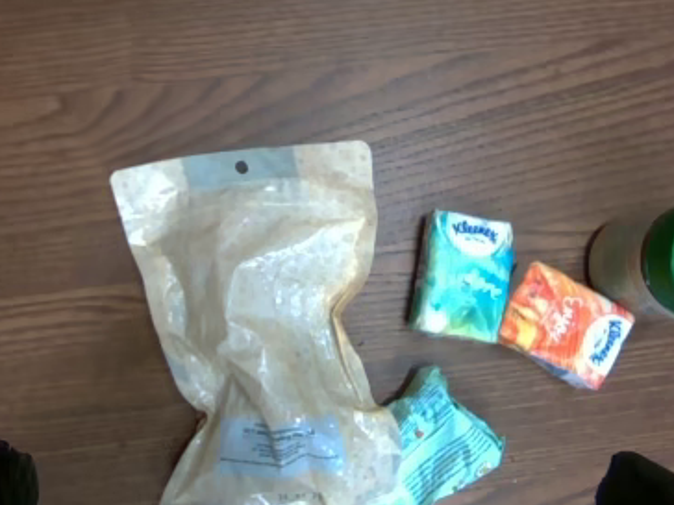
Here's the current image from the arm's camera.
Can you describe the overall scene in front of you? I'm looking down at a brown wood-grain surface with several packaged items on it. A big pouch lies on the left with a crinkled teal packet partly beneath or beside it, and two small Kleenex packs sit to the right. At the right edge there is a container with a green top, only partly in view.
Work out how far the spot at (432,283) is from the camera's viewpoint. about 36.4 centimeters
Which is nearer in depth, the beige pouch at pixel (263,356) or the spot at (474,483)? the beige pouch at pixel (263,356)
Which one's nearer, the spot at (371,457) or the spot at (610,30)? the spot at (371,457)
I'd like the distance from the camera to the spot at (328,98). about 39.2 centimeters
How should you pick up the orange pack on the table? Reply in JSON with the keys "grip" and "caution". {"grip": "close gently across its two long sides", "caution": "it is soft, so avoid squeezing hard, and keep clear of the neighbouring pack and the container"}
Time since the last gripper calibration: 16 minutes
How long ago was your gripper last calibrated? 16 minutes ago
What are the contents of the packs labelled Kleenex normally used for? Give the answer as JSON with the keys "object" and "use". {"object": "pocket tissues", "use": "wiping the nose, face or hands"}
